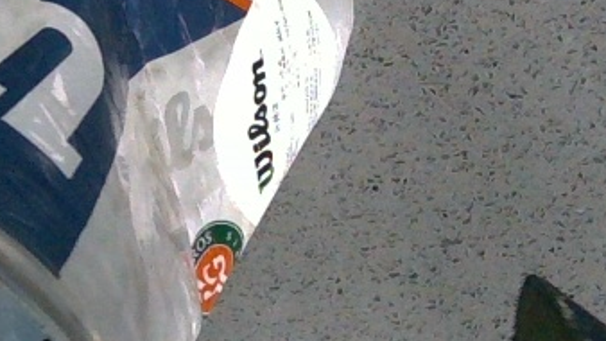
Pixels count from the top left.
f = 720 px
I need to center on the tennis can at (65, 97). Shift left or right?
left
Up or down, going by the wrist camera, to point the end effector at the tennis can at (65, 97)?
up
